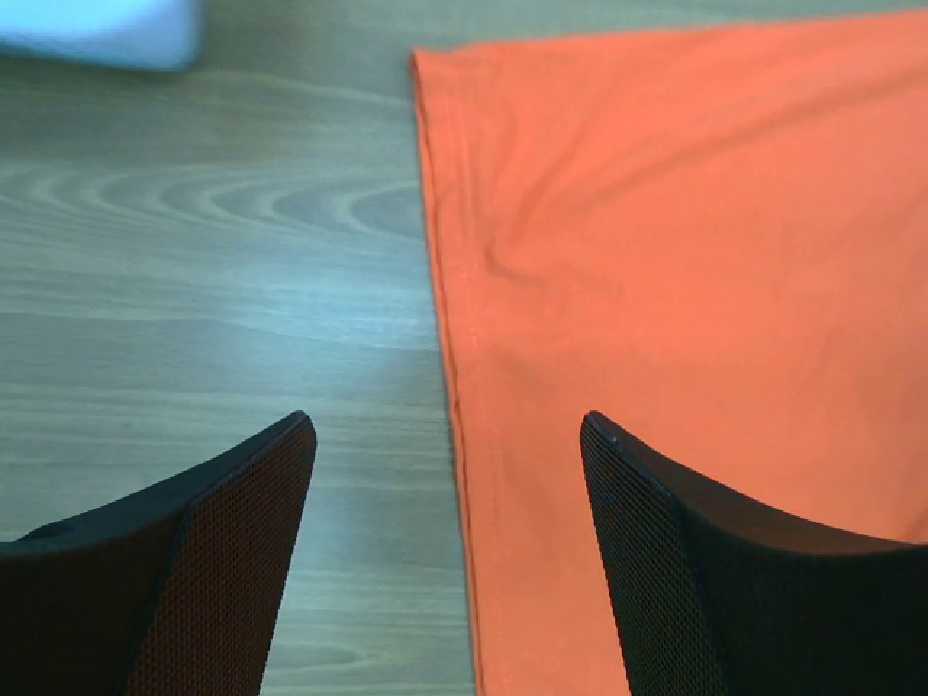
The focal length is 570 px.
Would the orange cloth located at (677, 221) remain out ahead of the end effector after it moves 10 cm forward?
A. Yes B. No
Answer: A
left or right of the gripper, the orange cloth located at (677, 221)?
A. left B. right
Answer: B
